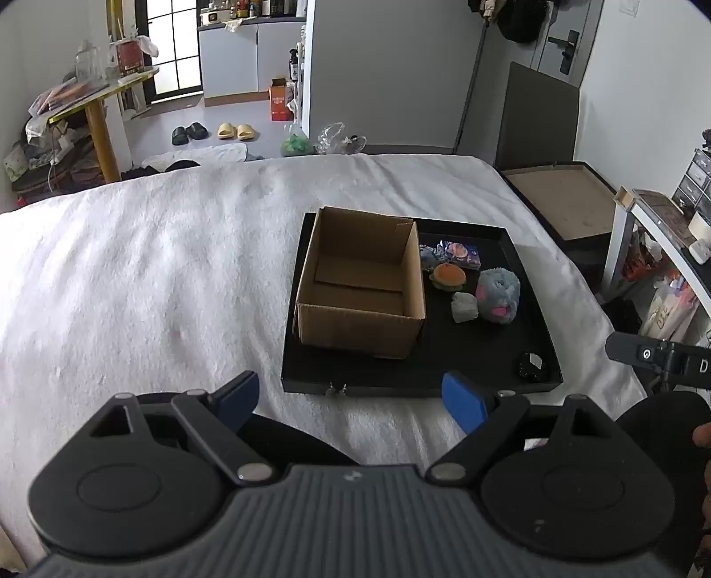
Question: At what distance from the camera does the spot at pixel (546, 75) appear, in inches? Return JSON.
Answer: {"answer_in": 28}

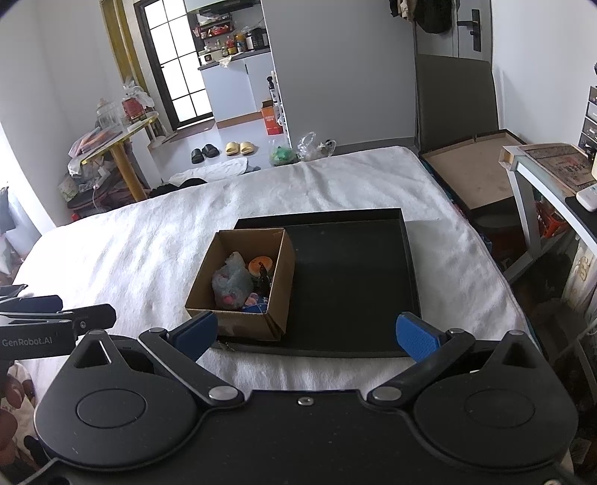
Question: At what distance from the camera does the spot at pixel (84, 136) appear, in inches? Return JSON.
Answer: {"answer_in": 37}

